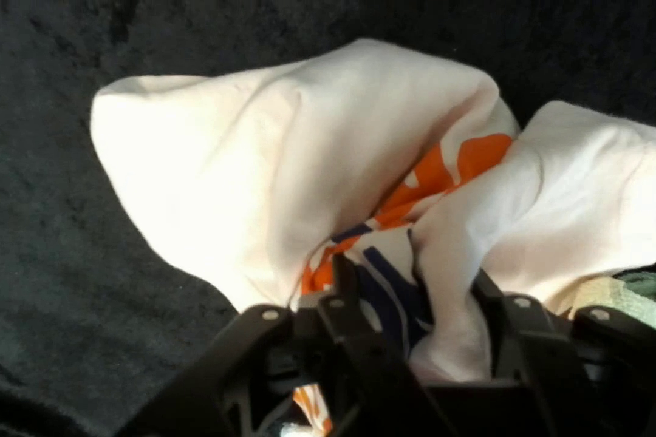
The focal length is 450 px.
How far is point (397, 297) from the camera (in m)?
0.138
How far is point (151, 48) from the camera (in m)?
0.167
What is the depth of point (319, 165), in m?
0.143
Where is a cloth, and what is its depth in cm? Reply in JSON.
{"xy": [265, 158], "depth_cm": 14.8}
